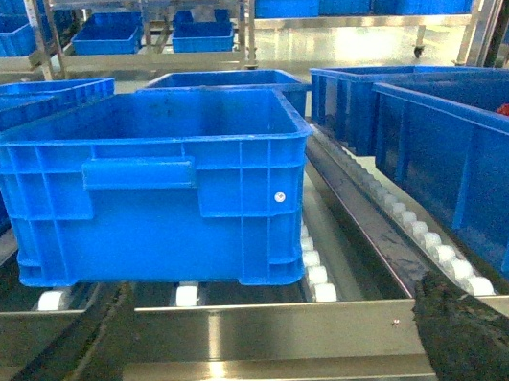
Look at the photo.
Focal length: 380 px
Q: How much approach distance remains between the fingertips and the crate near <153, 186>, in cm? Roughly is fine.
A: 23 centimetres.
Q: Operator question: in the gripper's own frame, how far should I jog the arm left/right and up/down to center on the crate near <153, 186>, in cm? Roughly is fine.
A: Left: 8 centimetres, then down: 9 centimetres.
